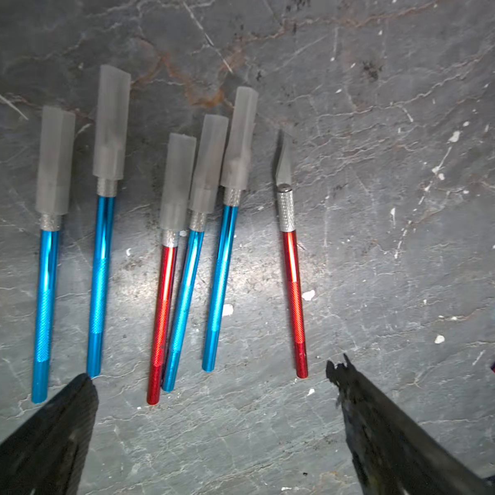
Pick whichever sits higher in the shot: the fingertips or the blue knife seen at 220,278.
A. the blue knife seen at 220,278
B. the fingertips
A.
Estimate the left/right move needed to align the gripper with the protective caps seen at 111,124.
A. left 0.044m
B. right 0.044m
A.
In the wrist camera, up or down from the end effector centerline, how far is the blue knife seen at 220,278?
up 0.004m
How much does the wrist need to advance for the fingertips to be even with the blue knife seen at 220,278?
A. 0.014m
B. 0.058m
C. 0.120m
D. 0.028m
B.
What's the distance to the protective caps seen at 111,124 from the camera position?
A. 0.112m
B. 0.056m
A.
